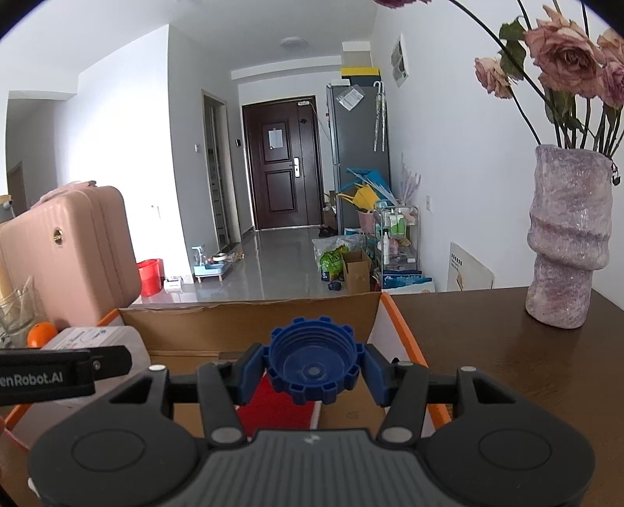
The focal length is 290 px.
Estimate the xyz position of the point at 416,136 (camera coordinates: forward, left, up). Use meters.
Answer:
(1.644, -0.673, 0.953)

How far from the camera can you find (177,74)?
6.921 feet

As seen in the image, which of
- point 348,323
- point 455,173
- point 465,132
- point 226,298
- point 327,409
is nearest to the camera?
point 327,409

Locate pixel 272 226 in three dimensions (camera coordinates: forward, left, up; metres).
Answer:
(4.747, 0.673, 0.924)

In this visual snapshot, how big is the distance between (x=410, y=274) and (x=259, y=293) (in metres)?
1.275

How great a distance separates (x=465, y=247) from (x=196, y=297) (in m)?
2.186

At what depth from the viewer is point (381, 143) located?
8.396ft

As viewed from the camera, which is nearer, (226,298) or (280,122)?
(226,298)

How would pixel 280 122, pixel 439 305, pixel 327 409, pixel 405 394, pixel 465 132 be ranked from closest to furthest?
pixel 405 394 → pixel 327 409 → pixel 439 305 → pixel 465 132 → pixel 280 122

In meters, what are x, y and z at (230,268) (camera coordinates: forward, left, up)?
(3.123, 0.912, 0.153)

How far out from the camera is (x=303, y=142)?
13.727ft

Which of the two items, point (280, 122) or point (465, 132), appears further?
point (280, 122)

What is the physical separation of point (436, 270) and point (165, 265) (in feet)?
8.085

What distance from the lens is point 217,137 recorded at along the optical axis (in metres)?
3.490

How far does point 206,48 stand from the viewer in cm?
253.6

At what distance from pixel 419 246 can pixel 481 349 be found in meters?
1.661

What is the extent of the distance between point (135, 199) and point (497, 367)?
3.058 m

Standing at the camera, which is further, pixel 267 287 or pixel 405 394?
pixel 267 287

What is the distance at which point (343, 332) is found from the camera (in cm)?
14.3

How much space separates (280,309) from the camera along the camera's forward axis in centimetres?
30.6

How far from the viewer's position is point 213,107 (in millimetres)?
3274

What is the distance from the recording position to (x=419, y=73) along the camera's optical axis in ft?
4.292

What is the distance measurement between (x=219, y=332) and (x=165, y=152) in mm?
2621
